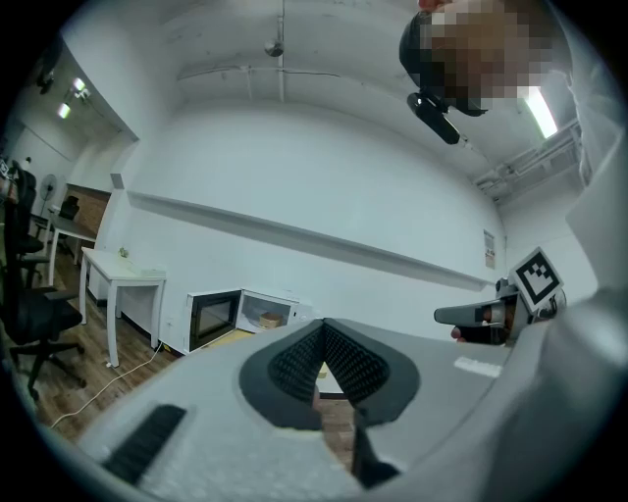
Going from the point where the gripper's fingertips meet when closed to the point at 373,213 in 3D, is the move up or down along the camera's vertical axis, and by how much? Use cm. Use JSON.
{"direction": "up", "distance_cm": 37.3}

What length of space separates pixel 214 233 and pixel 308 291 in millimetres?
995

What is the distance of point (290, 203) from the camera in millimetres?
1155

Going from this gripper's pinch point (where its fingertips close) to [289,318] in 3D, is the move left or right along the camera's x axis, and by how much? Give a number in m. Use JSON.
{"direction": "left", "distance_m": 0.156}

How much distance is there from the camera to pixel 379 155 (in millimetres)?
1354

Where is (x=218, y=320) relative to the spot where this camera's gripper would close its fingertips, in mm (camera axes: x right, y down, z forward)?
(-482, 290, 493)

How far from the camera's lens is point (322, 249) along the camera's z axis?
127.7cm

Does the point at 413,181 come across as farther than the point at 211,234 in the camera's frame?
Yes

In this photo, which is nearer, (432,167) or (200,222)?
(200,222)

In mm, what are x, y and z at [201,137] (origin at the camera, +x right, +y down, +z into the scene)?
(-1283, -1260, 1171)

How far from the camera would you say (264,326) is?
79.8cm

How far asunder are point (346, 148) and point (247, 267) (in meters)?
1.482

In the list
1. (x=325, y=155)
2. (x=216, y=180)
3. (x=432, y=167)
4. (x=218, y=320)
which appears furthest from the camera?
(x=432, y=167)

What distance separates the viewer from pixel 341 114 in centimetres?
141.5

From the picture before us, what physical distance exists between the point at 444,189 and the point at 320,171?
156.9 centimetres

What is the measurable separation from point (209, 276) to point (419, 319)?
207.5 cm

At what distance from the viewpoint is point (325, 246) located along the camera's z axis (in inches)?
50.55

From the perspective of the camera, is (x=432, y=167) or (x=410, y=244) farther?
(x=432, y=167)

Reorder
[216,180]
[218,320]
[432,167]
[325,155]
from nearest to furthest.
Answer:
[218,320] < [216,180] < [325,155] < [432,167]

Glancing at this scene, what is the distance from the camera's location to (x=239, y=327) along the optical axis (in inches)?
29.66

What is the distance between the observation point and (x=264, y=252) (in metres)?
1.218

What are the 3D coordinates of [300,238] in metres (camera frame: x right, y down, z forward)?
(-0.133, -0.095, 1.270)

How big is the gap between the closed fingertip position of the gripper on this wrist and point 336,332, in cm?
1.7

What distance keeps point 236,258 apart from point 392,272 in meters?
1.430

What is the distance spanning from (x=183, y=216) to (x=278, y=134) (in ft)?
4.161

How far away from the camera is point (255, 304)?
1012 mm

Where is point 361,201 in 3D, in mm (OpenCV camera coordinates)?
(397, -423, 1230)
